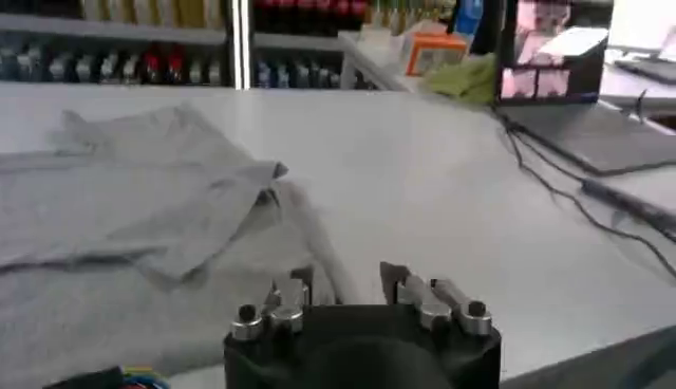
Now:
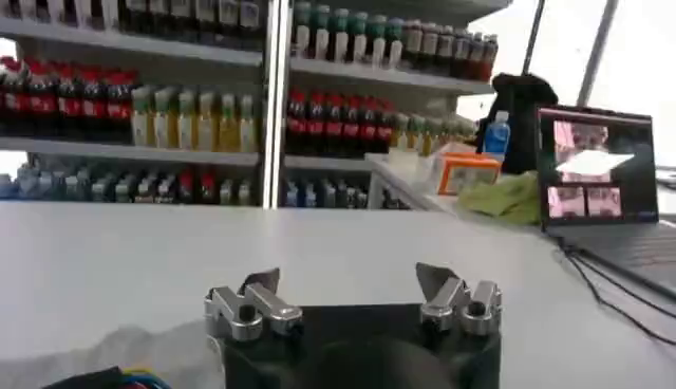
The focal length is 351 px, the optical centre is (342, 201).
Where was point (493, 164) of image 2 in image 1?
[460, 45]
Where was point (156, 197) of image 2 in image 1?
[122, 78]
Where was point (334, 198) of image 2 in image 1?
[307, 79]
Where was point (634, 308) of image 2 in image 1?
[546, 171]
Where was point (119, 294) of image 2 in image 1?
[130, 164]
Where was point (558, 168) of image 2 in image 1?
[516, 50]
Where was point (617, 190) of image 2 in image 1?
[567, 72]
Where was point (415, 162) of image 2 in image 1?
[387, 42]
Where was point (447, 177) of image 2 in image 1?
[415, 58]
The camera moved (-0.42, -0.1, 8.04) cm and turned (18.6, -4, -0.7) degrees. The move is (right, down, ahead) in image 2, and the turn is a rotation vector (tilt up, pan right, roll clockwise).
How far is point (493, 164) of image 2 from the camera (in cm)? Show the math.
Same point in image 1: (460, 45)
Lens distortion: small
Corrected for the turn = (460, 45) rotated by (-18.6, 4, 0.7) degrees = (478, 167)
Shift in x = 478 − 493 = -15 px
Pixels from centre = 478 − 342 = 136 px
Depth = (focal length × move right − pixels from centre × move ahead) ÷ shift = (351 × (-0.42) − 136 × 8.04) ÷ (-15) = (-147.42 − 1093.44) ÷ (-15) = -1240.86 ÷ (-15) = 82.7 cm
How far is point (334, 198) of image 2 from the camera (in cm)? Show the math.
Same point in image 1: (307, 79)
Lens distortion: small
Corrected for the turn = (307, 79) rotated by (-18.6, 4, 0.7) degrees = (334, 198)
Shift in x = 334 − 334 = 0 px, too small to triangulate
Depth by eye ≈ 142.8 cm
